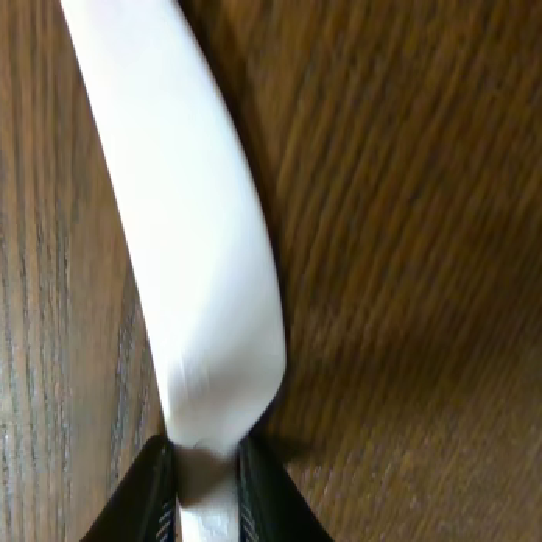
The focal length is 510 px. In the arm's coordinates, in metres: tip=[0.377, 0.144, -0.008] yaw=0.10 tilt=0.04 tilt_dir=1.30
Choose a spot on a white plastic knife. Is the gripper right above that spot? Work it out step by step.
White plastic knife: at (184, 187)
Where the gripper would land: (206, 460)
Offset right in the picture ≈ -0.004 m
Offset up in the picture ≈ 0.052 m
Picture right, in the arm's axes = (cos(yaw), sin(yaw)) = (cos(0.10), sin(0.10)) = (0.995, 0.100)
Picture up, in the arm's axes = (-sin(yaw), cos(yaw)) = (-0.100, 0.995)
Move = offset right × picture right + offset up × picture up = -0.004 × (0.995, 0.100) + 0.052 × (-0.100, 0.995) = (-0.009, 0.051) m
Goal = tip + move = (0.377, 0.144) + (-0.009, 0.051) = (0.368, 0.195) m
Distance to move = √((-0.009)² + 0.051²) = 0.052 m
Lined up (within 0.02 m)? 0.052 ≥ 0.02, so no
